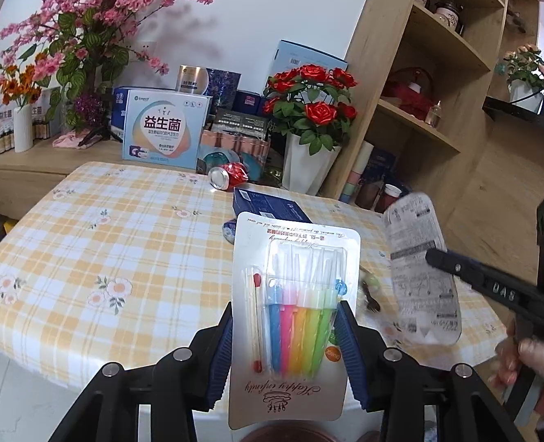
Does the surface at (97, 334) or the crushed red can at pixel (228, 176) sit farther from the camera?
(A) the crushed red can at pixel (228, 176) (B) the surface at (97, 334)
A
Does the dark blue box at pixel (266, 208) or the checked table at pixel (82, 257) sit farther from the camera?
(A) the checked table (B) the dark blue box
B
Does the surface at (470, 341) or the surface at (260, 373) sit farther from the camera?
(A) the surface at (470, 341) (B) the surface at (260, 373)
A
Does the surface at (197, 352) or the surface at (463, 110) sit farther from the camera?
(A) the surface at (463, 110) (B) the surface at (197, 352)
A
Does the surface at (117, 144) or the surface at (344, 106) sit farther from the camera?
(A) the surface at (117, 144) (B) the surface at (344, 106)
A
Give me the direct distance from the dark blue box at pixel (266, 208) to the checked table at pixel (82, 257).
(A) 0.191 m (B) 0.350 m
B
I need the actual distance from the crushed red can at pixel (228, 176) to the surface at (97, 334), not the on-screen one.
(A) 0.913 m (B) 0.453 m
B
